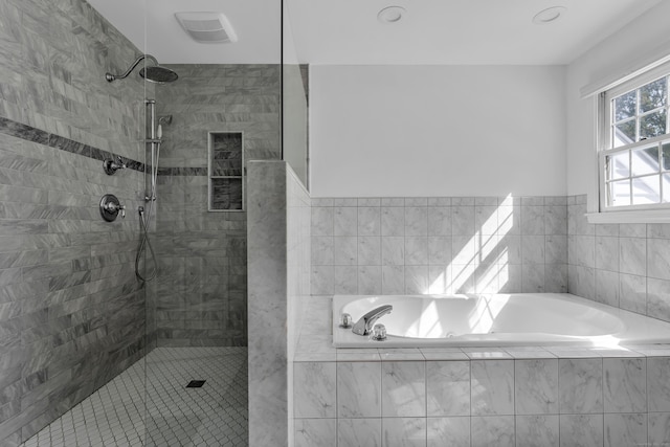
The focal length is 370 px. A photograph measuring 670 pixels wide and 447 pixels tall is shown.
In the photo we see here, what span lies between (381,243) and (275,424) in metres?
1.71

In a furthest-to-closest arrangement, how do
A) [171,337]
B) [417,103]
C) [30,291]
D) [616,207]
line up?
[417,103], [616,207], [30,291], [171,337]

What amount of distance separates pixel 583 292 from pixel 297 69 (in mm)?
2635

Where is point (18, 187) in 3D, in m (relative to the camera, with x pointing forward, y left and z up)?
(1.75, 1.49, 0.17)

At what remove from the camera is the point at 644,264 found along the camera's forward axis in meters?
2.26

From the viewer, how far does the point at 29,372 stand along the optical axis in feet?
5.81

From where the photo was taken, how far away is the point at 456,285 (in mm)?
2932

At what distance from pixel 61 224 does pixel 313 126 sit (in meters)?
1.79

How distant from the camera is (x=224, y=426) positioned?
5.24ft

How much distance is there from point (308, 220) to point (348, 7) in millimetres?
1369

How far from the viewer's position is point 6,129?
169 cm

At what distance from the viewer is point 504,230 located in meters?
2.96

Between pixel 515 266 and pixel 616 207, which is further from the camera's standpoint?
pixel 515 266

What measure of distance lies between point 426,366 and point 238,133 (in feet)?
4.16

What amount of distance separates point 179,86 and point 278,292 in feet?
3.01

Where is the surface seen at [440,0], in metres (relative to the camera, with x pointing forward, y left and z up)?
(2.12, -0.60, 1.27)

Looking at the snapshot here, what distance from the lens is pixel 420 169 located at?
2.95m

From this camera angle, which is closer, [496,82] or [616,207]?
[616,207]

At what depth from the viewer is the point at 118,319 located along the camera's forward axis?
6.44 feet

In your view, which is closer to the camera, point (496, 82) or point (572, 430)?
point (572, 430)

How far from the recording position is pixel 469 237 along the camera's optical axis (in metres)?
2.94

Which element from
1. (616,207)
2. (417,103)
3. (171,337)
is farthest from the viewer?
(417,103)

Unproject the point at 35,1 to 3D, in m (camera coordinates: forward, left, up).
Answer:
(1.82, 1.47, 1.09)
